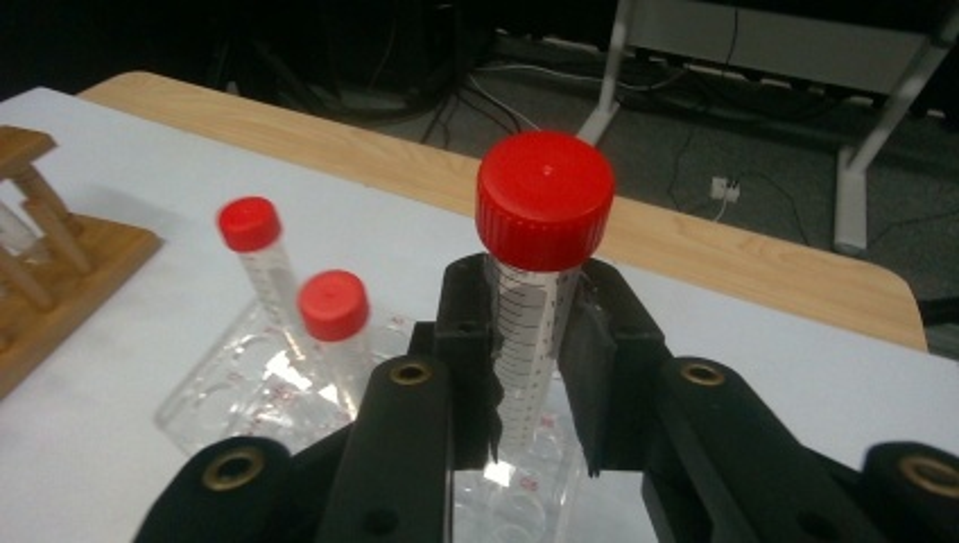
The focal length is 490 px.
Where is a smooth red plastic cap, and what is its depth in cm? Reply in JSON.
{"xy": [543, 184], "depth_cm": 6.0}
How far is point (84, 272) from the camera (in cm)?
30.2
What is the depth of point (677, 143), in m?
1.558
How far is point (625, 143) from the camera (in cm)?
155.6
